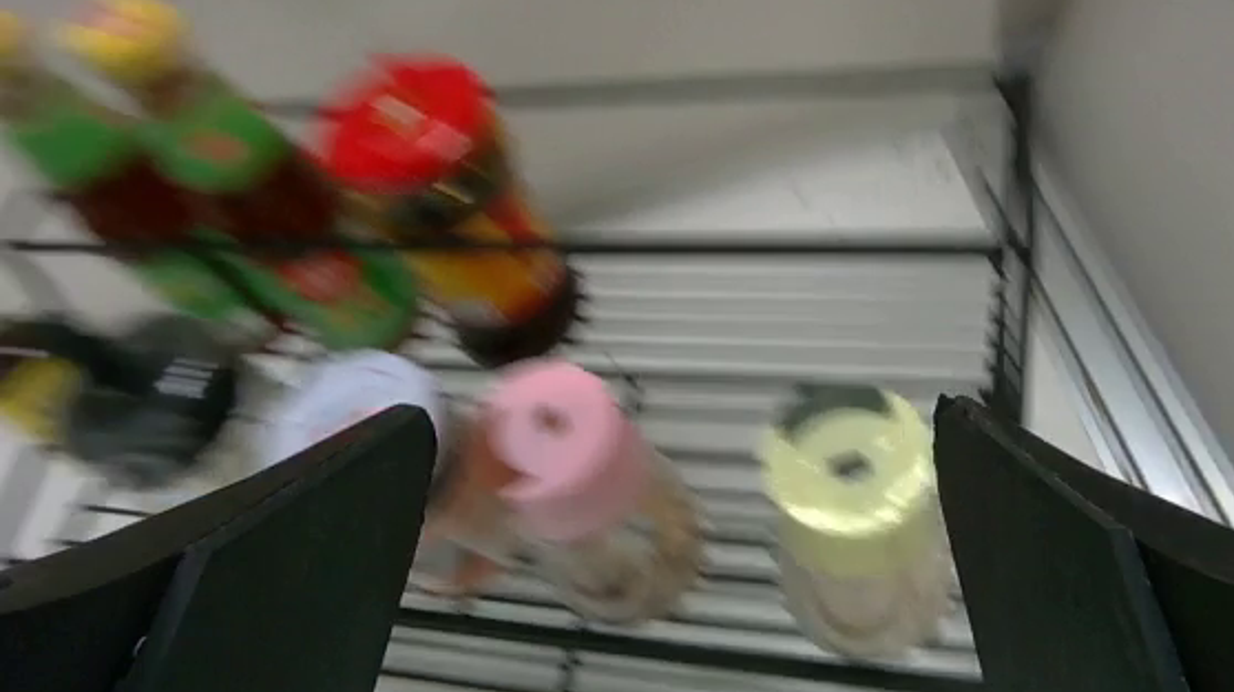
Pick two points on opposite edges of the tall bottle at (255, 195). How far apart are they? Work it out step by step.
Actual span ≈ 17.8 cm
Edges: (88, 9), (391, 346)
Apparent span = √((391 − 88)² + (346 − 9)²) = 453 px
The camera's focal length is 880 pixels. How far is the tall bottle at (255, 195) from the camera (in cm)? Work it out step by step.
Distance = focal length × actual span / apparent span = 880 × 17.8 / 453 = 34.6 cm
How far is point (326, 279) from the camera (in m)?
0.372
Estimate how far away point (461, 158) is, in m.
0.313
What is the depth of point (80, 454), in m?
0.290
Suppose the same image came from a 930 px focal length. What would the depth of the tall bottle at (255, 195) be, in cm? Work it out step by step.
Distance = focal length × actual span / apparent span = 930 × 17.8 / 453 = 36.5 cm
